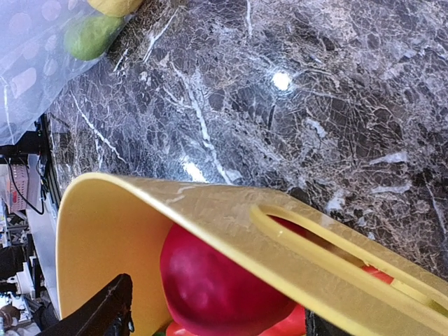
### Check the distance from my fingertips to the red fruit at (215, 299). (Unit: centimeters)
1.2

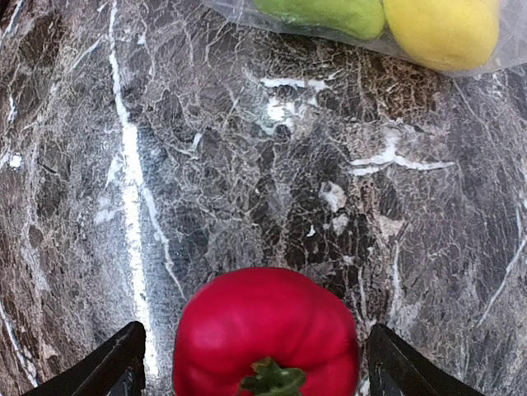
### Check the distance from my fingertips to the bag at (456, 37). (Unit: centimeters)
16.8

